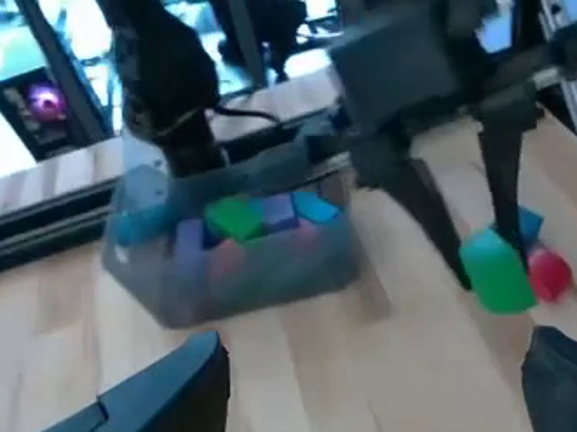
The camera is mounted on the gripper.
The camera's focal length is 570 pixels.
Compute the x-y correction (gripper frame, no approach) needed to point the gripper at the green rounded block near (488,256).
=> Move the gripper 6.5 cm to the right and 3.2 cm down.
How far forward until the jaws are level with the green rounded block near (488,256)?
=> Roughly 14.7 cm.
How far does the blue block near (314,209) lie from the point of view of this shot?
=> Depth: 49.4 cm.
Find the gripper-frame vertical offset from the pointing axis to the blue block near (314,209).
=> In gripper coordinates, the vertical correction needed to align with the blue block near (314,209) is 7.2 cm down.
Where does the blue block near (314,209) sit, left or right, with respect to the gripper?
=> Left!
